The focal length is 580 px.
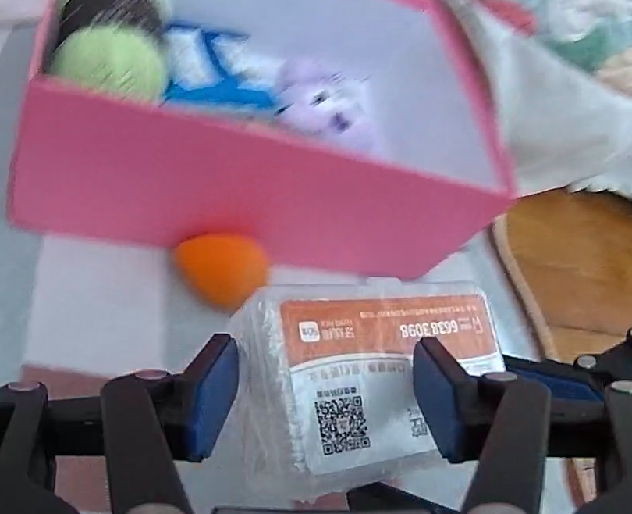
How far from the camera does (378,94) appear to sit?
0.492m

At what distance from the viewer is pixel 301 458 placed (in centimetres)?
13.6

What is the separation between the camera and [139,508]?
2.53 inches

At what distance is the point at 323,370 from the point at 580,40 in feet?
1.391

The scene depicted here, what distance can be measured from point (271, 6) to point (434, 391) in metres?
0.374

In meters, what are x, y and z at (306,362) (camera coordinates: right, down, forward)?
(-0.002, 0.027, 0.147)

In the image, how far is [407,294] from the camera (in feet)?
0.559

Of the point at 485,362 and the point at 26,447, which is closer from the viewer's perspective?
the point at 26,447

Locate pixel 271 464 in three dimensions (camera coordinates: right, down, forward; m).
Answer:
(-0.011, 0.053, 0.141)

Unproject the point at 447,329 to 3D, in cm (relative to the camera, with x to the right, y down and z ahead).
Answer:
(3.9, 2.2, 17.0)

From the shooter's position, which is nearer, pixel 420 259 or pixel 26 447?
pixel 26 447

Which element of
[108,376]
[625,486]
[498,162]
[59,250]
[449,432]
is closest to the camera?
[625,486]

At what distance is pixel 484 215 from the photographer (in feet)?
1.150

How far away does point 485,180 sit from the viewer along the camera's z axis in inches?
14.44

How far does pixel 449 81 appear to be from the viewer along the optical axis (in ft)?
1.344

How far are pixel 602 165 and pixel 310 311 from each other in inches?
20.04

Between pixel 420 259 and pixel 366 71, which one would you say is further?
pixel 366 71

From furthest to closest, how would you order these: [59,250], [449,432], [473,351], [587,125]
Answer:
[587,125] → [59,250] → [473,351] → [449,432]

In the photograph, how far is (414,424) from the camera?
150mm

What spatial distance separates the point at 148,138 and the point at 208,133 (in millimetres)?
27

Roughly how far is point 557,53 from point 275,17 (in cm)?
24.5

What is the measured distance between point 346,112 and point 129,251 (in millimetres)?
192

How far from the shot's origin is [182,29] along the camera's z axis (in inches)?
16.36
